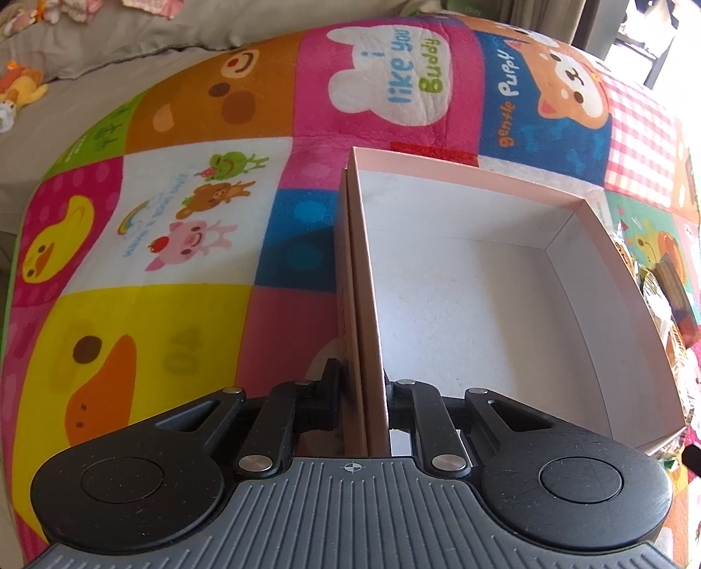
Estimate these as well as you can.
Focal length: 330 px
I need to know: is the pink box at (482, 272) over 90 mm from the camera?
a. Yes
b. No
a

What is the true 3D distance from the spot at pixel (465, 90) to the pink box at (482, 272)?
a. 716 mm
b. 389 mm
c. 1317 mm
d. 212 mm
d

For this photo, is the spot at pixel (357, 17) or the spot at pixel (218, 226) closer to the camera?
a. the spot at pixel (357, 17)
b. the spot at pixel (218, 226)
b

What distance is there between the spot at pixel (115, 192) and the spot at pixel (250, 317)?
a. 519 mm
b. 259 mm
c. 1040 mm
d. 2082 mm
b

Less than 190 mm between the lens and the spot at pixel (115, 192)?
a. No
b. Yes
a

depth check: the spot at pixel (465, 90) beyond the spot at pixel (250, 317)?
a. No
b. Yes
b

